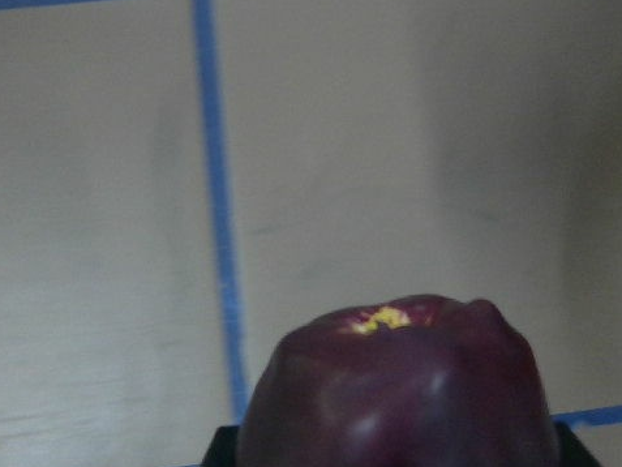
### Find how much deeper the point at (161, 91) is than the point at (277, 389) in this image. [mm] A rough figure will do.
The gap is 143 mm.

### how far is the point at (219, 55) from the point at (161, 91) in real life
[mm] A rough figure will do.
33 mm or so.

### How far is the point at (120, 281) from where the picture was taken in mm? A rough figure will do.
304 mm.

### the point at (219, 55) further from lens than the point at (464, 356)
yes

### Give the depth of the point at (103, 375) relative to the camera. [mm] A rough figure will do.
Roughly 311 mm from the viewpoint.

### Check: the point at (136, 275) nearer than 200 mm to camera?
no

